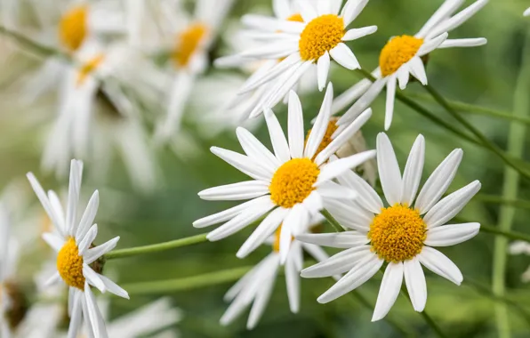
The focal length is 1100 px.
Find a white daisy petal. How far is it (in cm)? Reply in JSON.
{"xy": [231, 212], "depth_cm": 24.4}
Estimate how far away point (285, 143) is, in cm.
25.2
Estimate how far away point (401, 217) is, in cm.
24.2
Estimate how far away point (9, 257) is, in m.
0.345
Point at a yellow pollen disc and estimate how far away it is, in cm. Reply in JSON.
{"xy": [397, 233], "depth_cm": 23.9}
